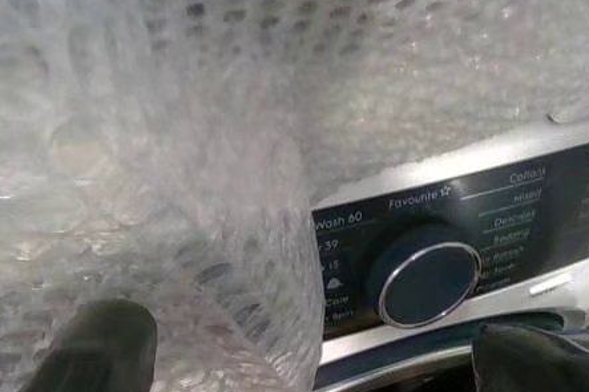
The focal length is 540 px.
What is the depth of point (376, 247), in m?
0.239
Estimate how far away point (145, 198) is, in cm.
9.8
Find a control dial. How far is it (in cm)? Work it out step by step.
Pixel: (427, 271)
Edges: (379, 314), (462, 241)
Size in the image = sqrt((462 - 379)**2 + (314 - 241)**2) = 111 px
True size ~ 5.0 cm
Depth = focal length * true size / size in the image = 540 * 5.0 / 111 = 24.3 cm
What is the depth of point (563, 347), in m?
0.081
